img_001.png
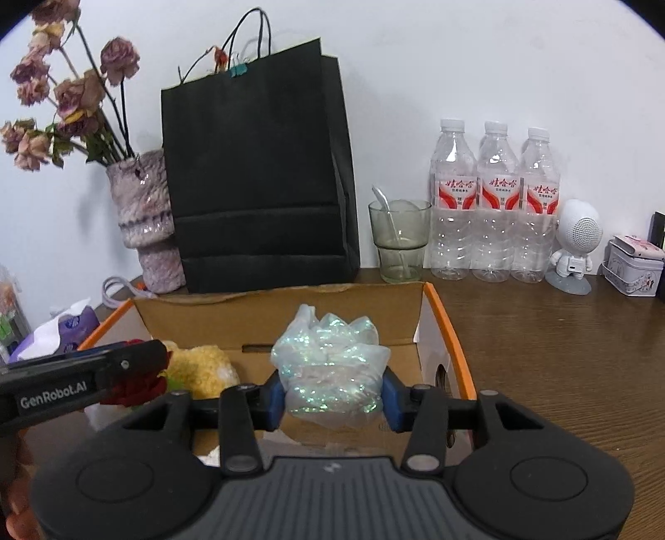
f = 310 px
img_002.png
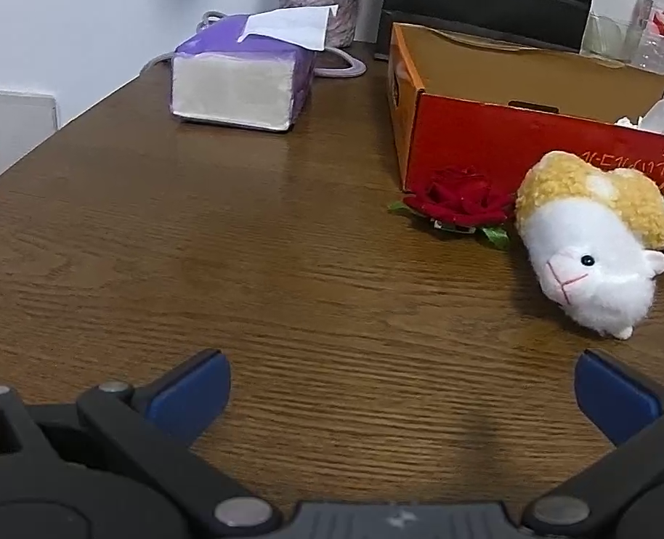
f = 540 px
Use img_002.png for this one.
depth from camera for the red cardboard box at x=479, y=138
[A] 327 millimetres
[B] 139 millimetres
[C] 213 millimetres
A
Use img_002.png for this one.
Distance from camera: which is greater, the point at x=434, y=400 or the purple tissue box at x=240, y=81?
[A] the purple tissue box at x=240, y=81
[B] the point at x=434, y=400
A
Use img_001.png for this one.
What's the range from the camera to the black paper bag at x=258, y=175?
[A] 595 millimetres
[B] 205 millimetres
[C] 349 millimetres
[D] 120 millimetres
C
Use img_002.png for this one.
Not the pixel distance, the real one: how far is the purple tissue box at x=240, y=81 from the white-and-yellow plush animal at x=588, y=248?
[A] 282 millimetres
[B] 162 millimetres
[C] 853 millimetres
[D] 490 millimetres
A
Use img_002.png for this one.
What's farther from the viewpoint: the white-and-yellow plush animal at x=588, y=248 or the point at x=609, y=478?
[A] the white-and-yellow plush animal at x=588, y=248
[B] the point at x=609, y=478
A
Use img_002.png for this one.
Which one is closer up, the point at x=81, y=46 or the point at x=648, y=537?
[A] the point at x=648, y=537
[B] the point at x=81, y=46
A
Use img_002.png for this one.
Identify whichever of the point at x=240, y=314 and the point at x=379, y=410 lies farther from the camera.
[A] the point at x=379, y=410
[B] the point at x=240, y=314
B
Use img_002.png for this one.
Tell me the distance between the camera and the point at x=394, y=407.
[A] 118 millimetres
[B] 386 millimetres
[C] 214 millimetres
C
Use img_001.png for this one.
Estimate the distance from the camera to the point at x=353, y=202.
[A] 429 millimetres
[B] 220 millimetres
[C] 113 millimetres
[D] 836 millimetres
A
